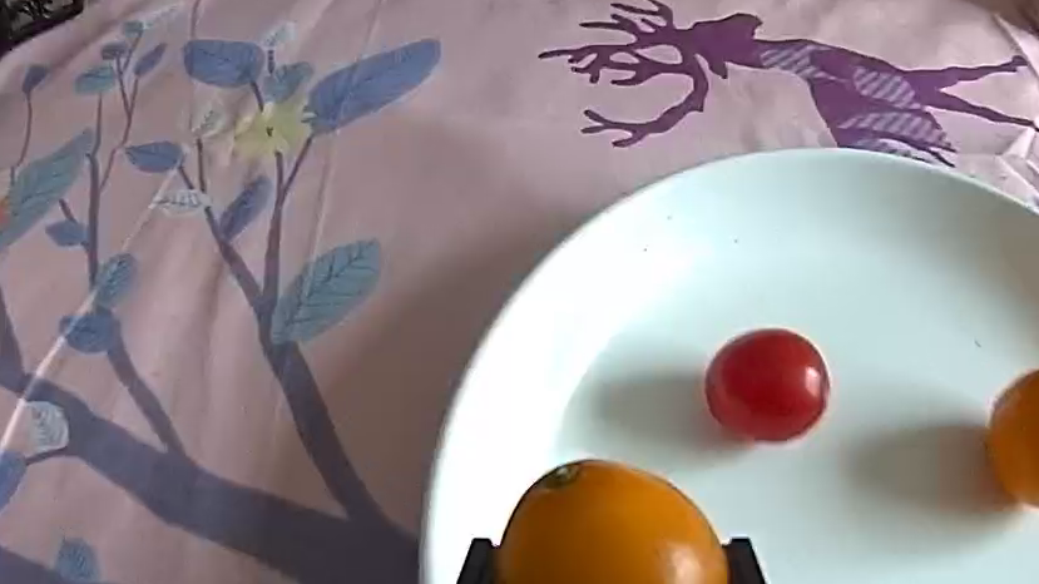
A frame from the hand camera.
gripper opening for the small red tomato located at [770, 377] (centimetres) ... 3
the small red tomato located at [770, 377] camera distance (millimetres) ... 189
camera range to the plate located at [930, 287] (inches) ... 9
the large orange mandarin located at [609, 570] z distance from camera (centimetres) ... 10
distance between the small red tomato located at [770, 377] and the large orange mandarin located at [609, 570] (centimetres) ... 10
